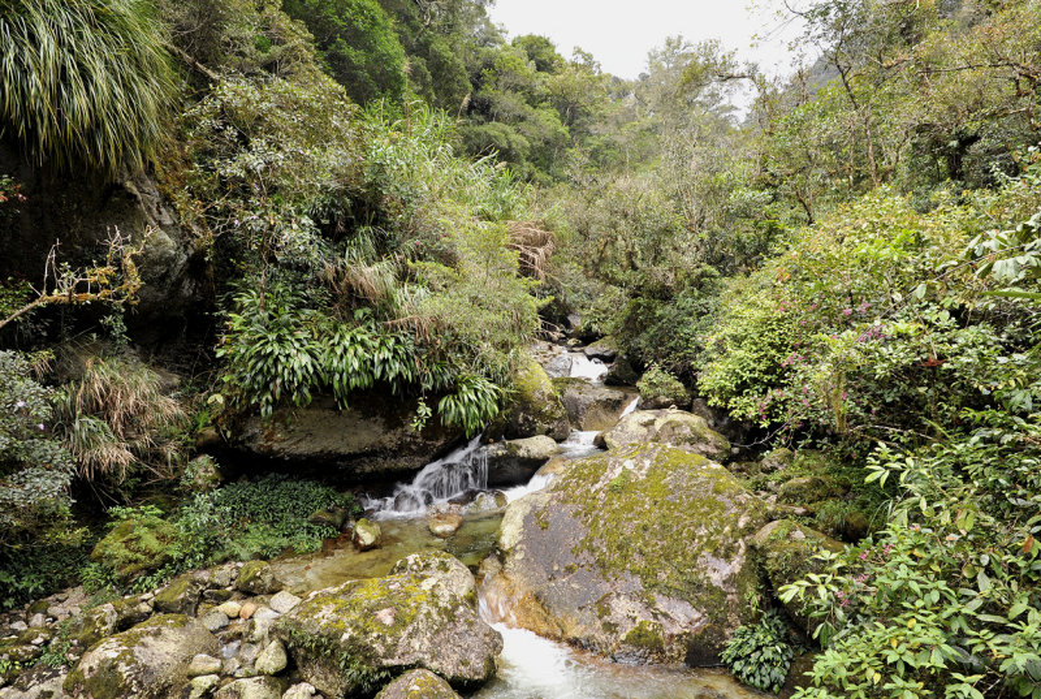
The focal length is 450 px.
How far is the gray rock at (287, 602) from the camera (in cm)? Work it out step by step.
Endpoints: (272, 595), (296, 606)
Actual size: about 27.3 cm
Apparent size = sqrt((296 - 272)^2 + (606 - 595)^2) = 26 px
Depth = focal length * actual size / apparent size = 450 * 27.3 / 26 = 472.5 cm
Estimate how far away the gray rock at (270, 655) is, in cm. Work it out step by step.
Endpoints: (274, 639), (274, 675)
Actual size: about 30.8 cm
Apparent size = 675 - 639 = 36 px
Depth = focal length * actual size / apparent size = 450 * 30.8 / 36 = 385.0 cm
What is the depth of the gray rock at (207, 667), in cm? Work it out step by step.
Endpoints: (187, 667), (222, 662)
Actual size: about 29.7 cm
Apparent size = sqrt((222 - 187)^2 + (667 - 662)^2) = 35 px
Depth = focal length * actual size / apparent size = 450 * 29.7 / 35 = 381.9 cm
